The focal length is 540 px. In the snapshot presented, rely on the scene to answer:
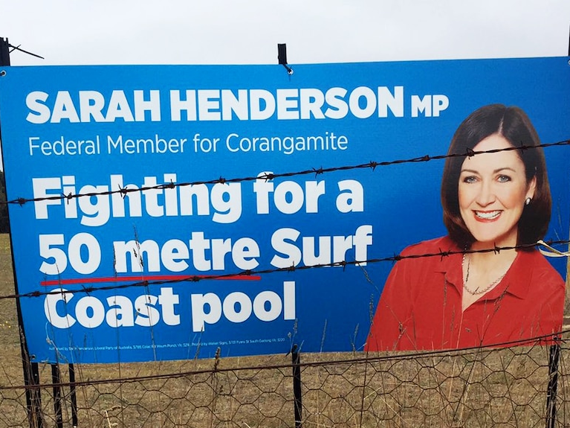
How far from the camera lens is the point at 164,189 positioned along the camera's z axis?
3554 mm

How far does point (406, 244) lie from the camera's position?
12.1ft

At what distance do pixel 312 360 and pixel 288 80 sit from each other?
3609mm

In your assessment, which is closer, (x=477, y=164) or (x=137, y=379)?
(x=137, y=379)

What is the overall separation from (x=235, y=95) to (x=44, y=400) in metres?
3.41

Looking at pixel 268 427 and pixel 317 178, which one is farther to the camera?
pixel 268 427

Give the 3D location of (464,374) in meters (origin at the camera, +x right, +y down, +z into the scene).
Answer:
(1.54, 1.37, 4.61)

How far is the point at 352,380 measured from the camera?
514cm

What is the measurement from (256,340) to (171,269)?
2.48ft

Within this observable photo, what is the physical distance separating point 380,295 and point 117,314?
179cm

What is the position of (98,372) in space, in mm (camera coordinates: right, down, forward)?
(-1982, 1681, 5720)

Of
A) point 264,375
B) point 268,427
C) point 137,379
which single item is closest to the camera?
point 137,379

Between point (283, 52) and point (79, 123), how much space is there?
139 centimetres

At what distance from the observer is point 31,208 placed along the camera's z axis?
3486mm

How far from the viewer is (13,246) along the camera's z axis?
11.6 feet

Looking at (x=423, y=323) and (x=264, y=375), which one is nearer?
(x=423, y=323)

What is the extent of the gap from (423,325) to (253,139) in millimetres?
1779

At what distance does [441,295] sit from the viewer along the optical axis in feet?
12.5

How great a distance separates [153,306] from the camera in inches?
142

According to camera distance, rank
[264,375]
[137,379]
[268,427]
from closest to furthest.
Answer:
[137,379] < [268,427] < [264,375]

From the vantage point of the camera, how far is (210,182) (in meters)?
2.71

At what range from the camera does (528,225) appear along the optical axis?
3.71 metres

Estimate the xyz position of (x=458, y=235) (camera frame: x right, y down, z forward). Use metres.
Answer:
(1.19, 0.15, 3.71)
